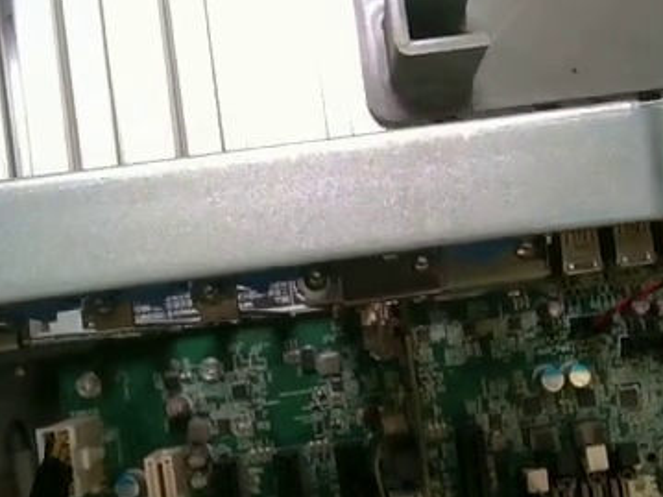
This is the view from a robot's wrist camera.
1. how much further back is pixel x=229, y=34 compared to pixel x=313, y=202
[millimetres] Digits only.
174
2. How far is pixel x=325, y=23 from where the picture was taken in millimetres? Digits only.
274
3. What distance separates pixel x=532, y=392 from pixel x=325, y=23 in millimetres? Digits only.
153
4. the depth at pixel x=608, y=152 in millimetres? Digits only.
99
5. Pixel x=658, y=139: more than 70 mm from the lens or not?
yep
6. Please report the distance between the lens and pixel x=532, y=392. [millimetres] Digits only.
244
